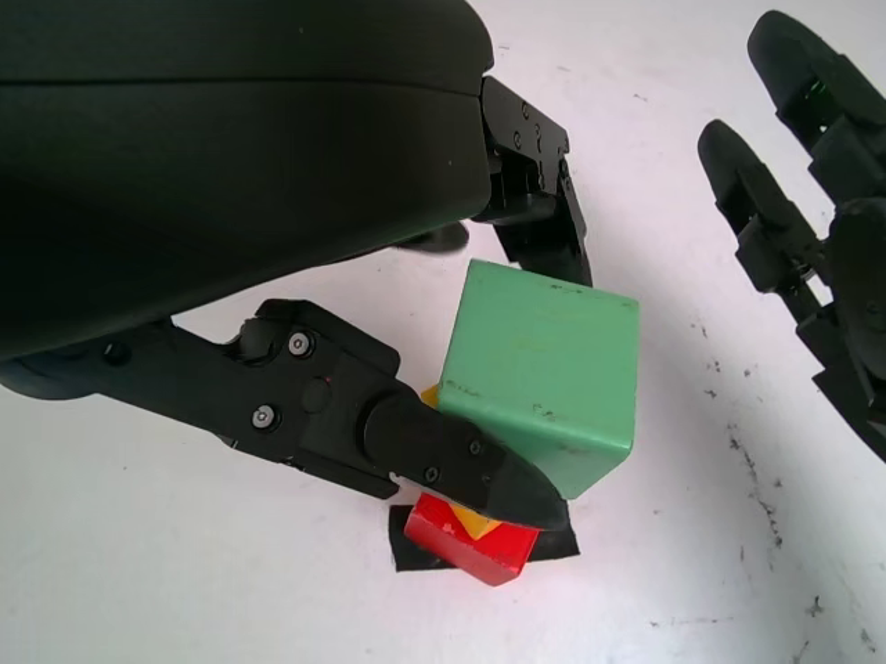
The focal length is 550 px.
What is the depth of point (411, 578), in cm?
23.3
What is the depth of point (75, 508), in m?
0.235
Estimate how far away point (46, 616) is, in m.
0.219
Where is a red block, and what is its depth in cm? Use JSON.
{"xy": [493, 559], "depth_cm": 19.4}
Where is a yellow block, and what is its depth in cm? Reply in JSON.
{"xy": [475, 529], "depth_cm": 19.0}
